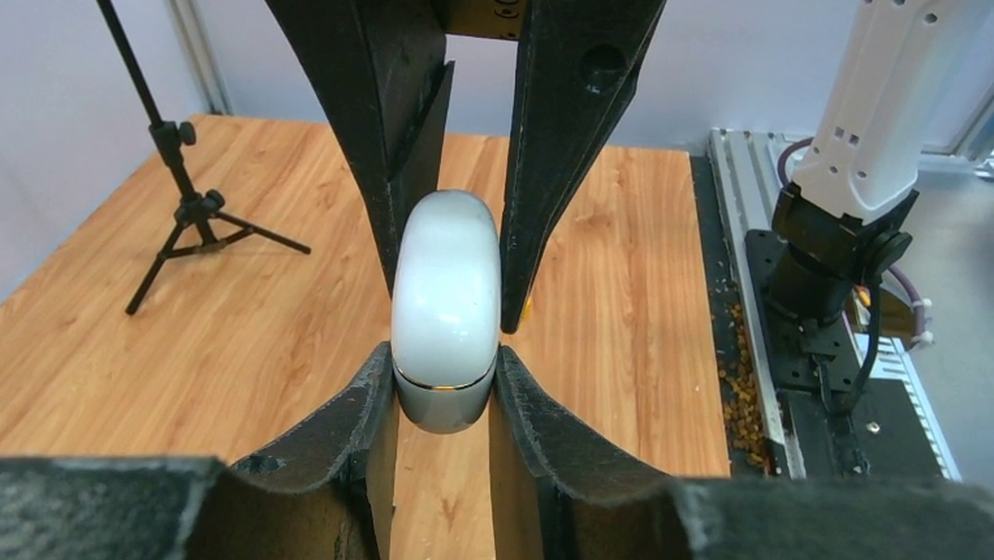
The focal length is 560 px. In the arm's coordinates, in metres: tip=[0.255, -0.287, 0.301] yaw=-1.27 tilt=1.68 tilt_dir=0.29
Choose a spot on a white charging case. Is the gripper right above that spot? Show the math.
White charging case: at (448, 313)
Spot straight below the gripper: below the image
Error right in the image ≈ 0.003 m
Error up in the image ≈ -0.020 m (measured in the arm's xy plane; from this camera angle, the point appears above the landing spot)
Image right, in the arm's axes = (cos(yaw), sin(yaw)) = (cos(-1.27), sin(-1.27)) = (0.296, -0.955)
Image up, in the arm's axes = (-sin(yaw), cos(yaw)) = (0.955, 0.296)
Move = error right × image right + error up × image up = 0.003 × (0.296, -0.955) + (-0.020) × (0.955, 0.296) = (-0.018, -0.009) m
Goal = tip + move = (0.255, -0.287) + (-0.018, -0.009) = (0.237, -0.296) m
Length of the move = √((-0.018)² + (-0.009)²) = 0.02012 m
Lined up (within 0.02 m)? 0.02012 ≥ 0.02, so no
